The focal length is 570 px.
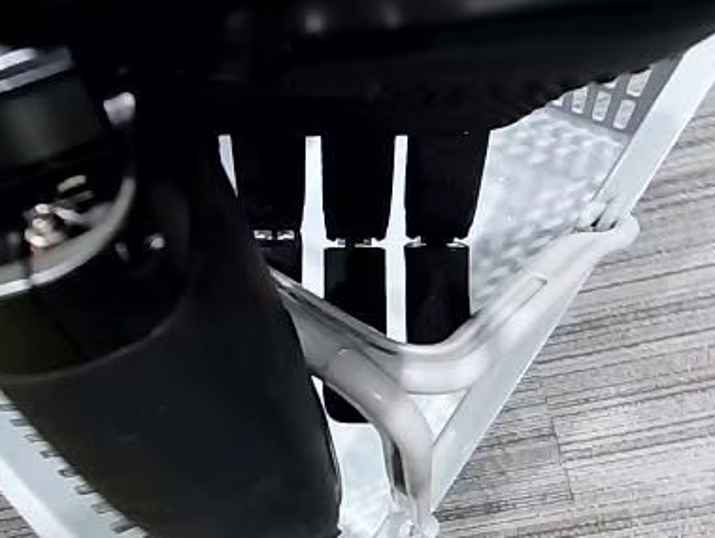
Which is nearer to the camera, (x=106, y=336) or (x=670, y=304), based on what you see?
(x=106, y=336)

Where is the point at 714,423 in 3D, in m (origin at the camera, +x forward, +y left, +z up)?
(0.587, -0.356, -0.156)

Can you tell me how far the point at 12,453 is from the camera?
0.936 feet

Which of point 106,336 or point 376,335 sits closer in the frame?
point 106,336

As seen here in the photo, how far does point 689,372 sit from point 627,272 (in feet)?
0.39

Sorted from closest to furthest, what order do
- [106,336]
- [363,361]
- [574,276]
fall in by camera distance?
1. [106,336]
2. [363,361]
3. [574,276]

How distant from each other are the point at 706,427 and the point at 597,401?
0.343 ft

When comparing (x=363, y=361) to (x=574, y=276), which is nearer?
(x=363, y=361)

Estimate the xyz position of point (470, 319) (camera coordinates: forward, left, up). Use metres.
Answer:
(0.122, -0.024, -0.011)

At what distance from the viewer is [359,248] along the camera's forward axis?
12.9cm

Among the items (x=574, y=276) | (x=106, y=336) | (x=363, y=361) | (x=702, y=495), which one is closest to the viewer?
(x=106, y=336)

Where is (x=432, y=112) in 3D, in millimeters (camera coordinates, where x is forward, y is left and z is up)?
(69, -9, 18)

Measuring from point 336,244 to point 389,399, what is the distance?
42 mm

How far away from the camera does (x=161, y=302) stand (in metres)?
0.05

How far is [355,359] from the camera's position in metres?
0.10

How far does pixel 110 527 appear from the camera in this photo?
0.869 ft

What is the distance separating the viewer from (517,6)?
0.05 meters

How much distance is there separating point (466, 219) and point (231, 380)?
78 mm

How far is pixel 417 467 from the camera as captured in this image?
121mm

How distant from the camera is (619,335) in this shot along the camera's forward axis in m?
0.62

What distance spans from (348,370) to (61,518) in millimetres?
247

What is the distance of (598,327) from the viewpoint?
0.62 metres

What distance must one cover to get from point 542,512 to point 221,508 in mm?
583
